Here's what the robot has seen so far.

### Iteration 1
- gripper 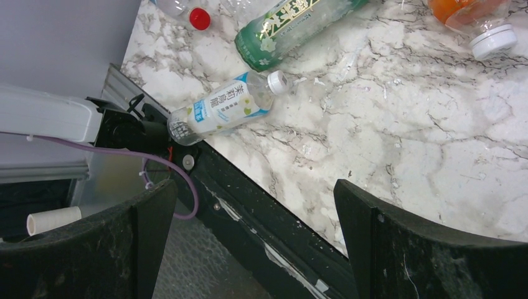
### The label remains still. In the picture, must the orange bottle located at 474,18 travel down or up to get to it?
down

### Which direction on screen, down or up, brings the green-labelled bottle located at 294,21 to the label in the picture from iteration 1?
down

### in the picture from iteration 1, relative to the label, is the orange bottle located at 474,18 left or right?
right


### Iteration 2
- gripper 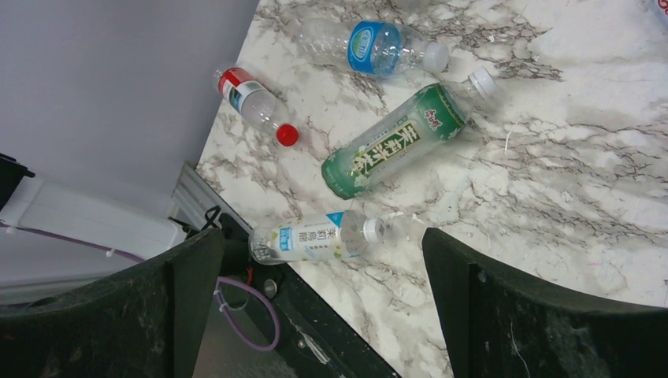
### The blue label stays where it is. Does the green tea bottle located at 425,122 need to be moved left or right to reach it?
left

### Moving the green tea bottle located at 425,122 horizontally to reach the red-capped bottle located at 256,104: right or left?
left

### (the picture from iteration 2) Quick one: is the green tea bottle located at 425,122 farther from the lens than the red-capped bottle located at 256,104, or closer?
closer

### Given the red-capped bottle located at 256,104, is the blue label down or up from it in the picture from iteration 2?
down

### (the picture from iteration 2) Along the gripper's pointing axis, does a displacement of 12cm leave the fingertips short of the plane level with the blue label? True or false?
true

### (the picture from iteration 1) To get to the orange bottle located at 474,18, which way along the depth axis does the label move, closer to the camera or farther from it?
closer

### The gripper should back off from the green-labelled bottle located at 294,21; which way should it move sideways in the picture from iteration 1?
left

